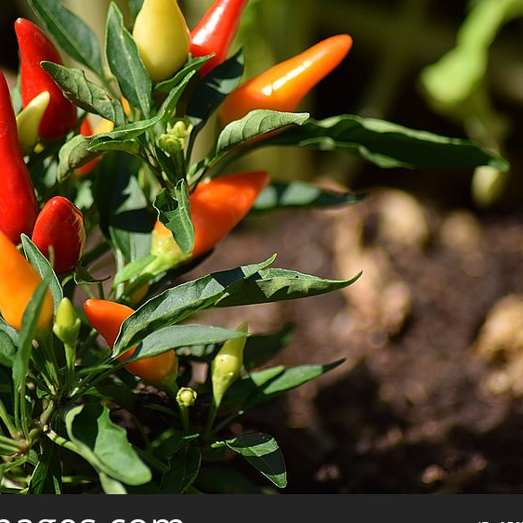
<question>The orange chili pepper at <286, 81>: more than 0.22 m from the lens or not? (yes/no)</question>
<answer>yes</answer>
